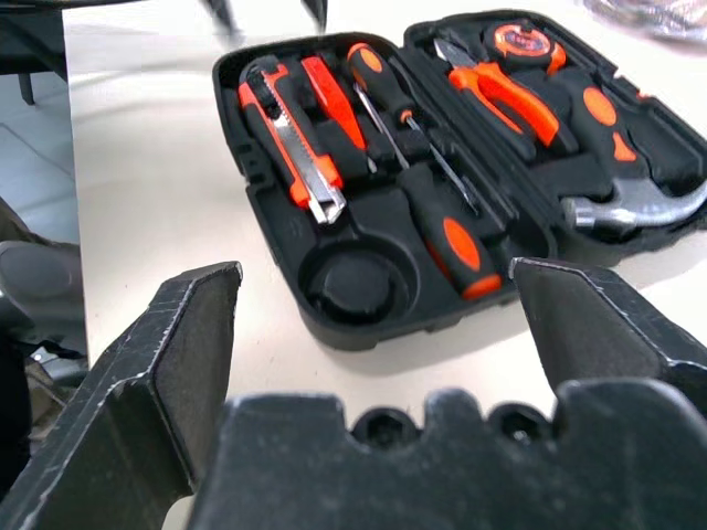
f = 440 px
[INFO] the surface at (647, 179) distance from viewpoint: 27.1 cm
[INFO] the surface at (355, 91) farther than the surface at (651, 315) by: 24.9 cm
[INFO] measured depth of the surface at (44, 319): 37.1 cm
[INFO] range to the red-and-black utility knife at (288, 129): 27.1 cm
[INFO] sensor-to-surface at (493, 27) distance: 36.1 cm
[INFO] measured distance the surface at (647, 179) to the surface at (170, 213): 29.2 cm
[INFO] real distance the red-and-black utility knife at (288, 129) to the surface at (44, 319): 27.9 cm
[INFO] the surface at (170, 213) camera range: 25.8 cm
